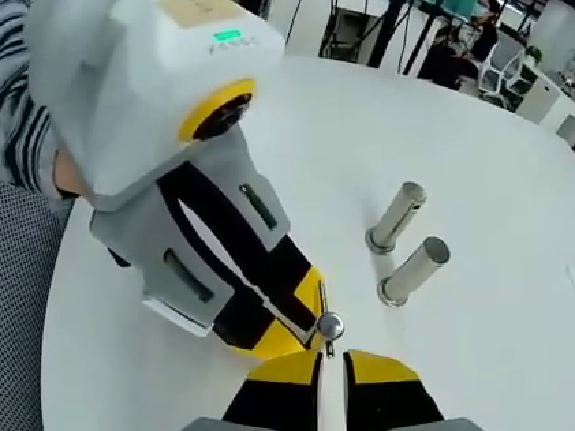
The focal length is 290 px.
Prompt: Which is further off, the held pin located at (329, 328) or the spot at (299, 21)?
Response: spot at (299, 21)

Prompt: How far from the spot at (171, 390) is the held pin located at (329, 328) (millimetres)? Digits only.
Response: 109

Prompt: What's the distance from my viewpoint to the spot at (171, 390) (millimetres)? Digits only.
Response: 142

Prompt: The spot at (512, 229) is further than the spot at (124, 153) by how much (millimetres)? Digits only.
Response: 207

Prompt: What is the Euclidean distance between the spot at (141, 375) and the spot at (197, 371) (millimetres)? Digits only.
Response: 38

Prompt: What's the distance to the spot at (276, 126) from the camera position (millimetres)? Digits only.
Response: 311

